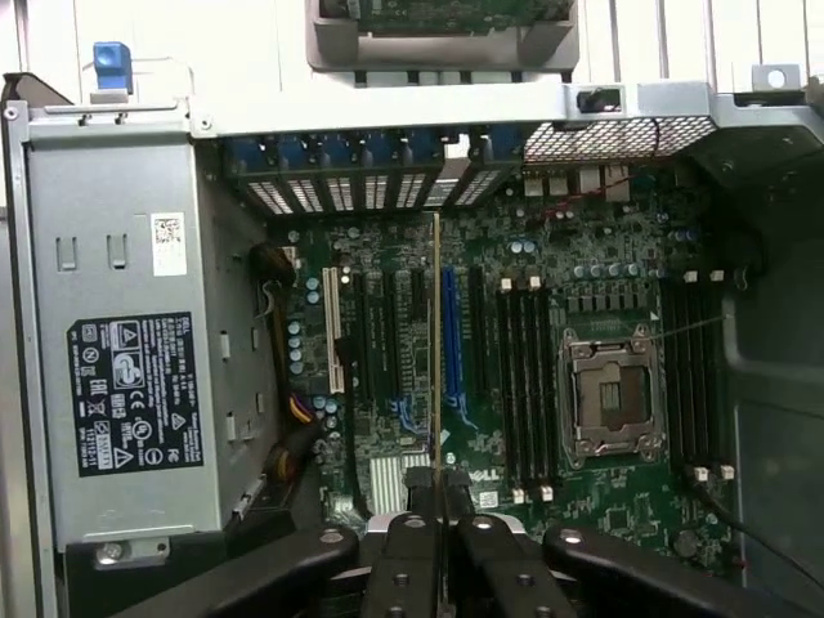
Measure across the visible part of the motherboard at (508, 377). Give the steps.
Real span ≈ 31.2 cm
Edges: (293, 388), (715, 368)
Span in pixels = √((715 - 293)² + (388 - 368)²) = 422 px
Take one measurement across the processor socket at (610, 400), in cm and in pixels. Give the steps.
Real span ≈ 8.4 cm
Edges: (605, 340), (615, 454)
Span in pixels = √((615 - 605)² + (454 - 340)²) = 114 px
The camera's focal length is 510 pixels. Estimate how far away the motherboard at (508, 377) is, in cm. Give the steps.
Distance from the camera = focal length · real span / span in pixels = 510 · 31.2 / 422 = 37.7 cm
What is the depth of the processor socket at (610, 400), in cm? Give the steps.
Distance from the camera = focal length · real span / span in pixels = 510 · 8.4 / 114 = 37.6 cm
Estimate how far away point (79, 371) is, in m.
0.206
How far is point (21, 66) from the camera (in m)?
0.357
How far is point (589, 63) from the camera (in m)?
0.394
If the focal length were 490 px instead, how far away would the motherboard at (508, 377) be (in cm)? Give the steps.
Distance from the camera = focal length · real span / span in pixels = 490 · 31.2 / 422 = 36.2 cm
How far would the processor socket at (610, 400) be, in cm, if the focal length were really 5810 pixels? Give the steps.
Distance from the camera = focal length · real span / span in pixels = 5810 · 8.4 / 114 = 428.1 cm
